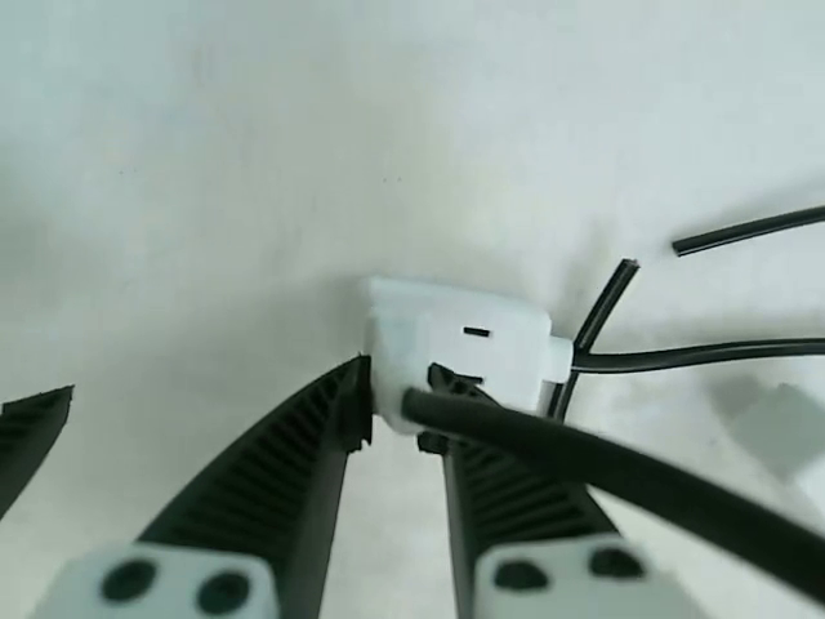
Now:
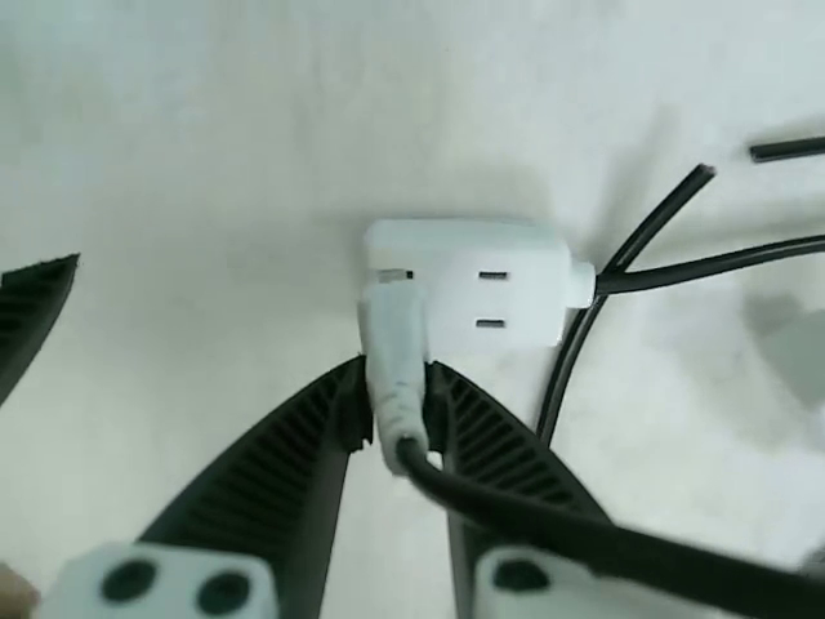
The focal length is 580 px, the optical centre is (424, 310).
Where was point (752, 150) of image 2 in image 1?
[674, 245]
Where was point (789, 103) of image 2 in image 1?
[699, 205]
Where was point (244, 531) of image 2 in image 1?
on the gripper
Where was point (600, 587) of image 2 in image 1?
on the gripper
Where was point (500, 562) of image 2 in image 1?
on the gripper
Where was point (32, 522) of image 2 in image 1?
out of view
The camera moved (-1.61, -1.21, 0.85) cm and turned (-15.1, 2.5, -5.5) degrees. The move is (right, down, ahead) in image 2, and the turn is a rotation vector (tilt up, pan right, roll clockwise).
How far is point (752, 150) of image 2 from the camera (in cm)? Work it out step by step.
Match in image 1: (674, 245)
Lens distortion: small
Corrected for the turn = (674, 245) rotated by (15.1, -2.5, 5.5) degrees = (671, 110)
Parallax in x = 671 − 752 = -81 px
Pixels from centre = 671 − 424 = 247 px
Depth = (focal length × move right − pixels from centre × move ahead) / parallax = (580 × (-1.61) − 247 × 0.85) / (-81) = (-933.8 − 209.95) / (-81) = -1143.75 / (-81) = 14.1 cm
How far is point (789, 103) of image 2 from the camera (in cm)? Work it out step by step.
Match in image 1: (699, 205)
Lens distortion: small
Corrected for the turn = (699, 205) rotated by (15.1, -2.5, 5.5) degrees = (706, 68)
Parallax in x = 706 − 789 = -83 px
Pixels from centre = 706 − 424 = 282 px
Depth = (focal length × move right − pixels from centre × move ahead) / parallax = (580 × (-1.61) − 282 × 0.85) / (-83) = (-933.8 − 239.7) / (-83) = -1173.5 / (-83) = 14.1 cm
